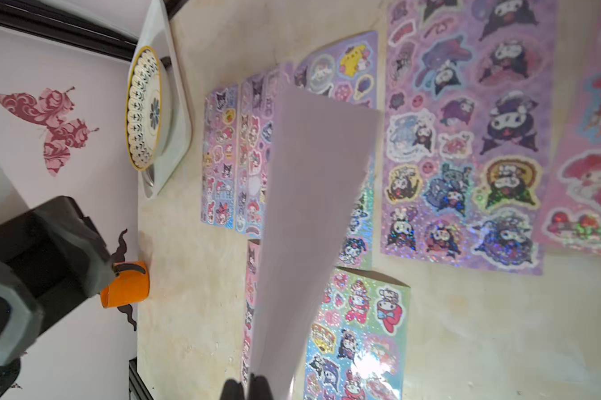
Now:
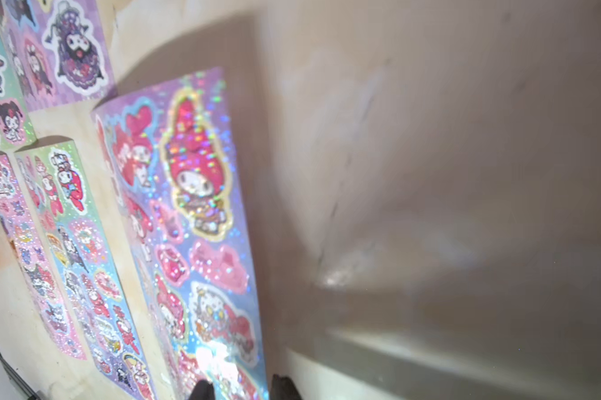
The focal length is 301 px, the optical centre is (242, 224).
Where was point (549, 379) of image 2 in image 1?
out of view
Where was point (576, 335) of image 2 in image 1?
out of view
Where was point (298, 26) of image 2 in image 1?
out of view
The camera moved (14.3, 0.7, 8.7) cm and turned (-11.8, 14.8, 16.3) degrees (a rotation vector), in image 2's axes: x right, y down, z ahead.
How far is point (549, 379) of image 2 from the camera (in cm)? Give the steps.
In image 1: out of view, so can't triangulate
Depth by eye ~ 6.0 cm
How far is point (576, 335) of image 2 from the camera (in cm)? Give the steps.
In image 1: out of view, so can't triangulate
Depth by eye ~ 5.5 cm
